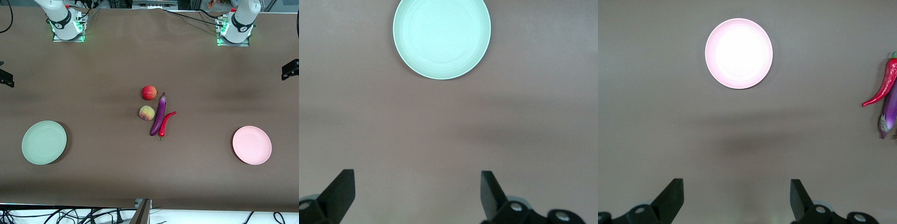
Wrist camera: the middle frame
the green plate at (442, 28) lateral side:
right
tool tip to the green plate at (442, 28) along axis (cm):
36.9
